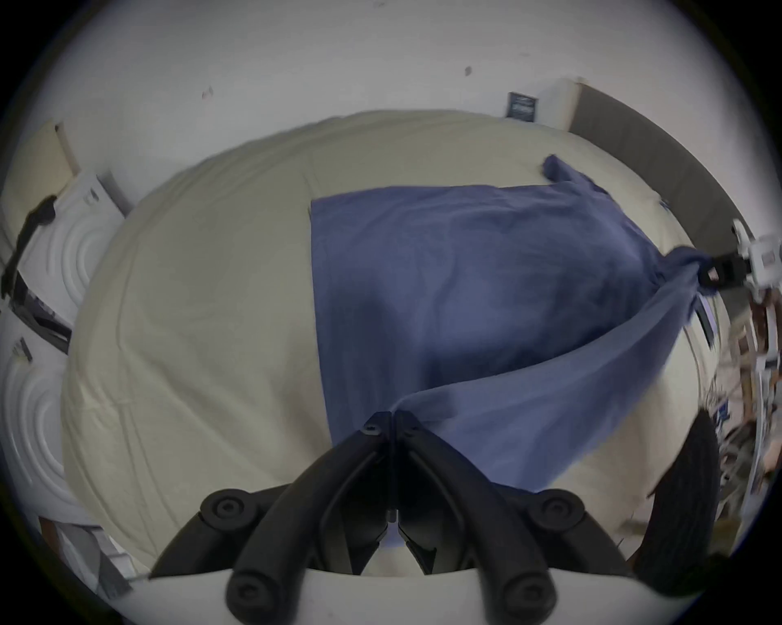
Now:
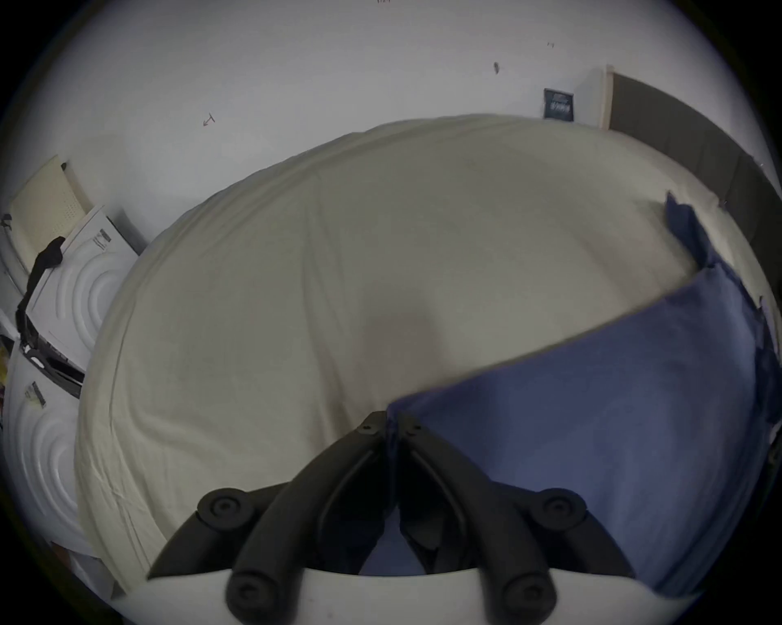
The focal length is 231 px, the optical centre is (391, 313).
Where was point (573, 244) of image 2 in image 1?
[484, 205]
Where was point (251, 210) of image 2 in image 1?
[255, 173]
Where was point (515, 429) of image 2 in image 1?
[433, 283]
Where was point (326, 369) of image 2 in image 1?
[328, 258]
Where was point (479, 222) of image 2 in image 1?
[423, 190]
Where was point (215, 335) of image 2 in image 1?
[240, 251]
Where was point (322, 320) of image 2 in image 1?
[324, 236]
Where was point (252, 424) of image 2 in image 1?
[276, 293]
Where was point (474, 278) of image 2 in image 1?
[415, 218]
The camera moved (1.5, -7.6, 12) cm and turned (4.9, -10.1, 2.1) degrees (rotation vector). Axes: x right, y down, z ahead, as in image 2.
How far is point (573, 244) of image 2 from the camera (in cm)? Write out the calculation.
In image 1: (484, 205)
Lens distortion: too large to triangulate
Depth by eye ≈ 16.3 cm
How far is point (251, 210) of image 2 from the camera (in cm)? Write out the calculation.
In image 1: (255, 173)
Lens distortion: too large to triangulate
Depth by eye ≈ 33.5 cm
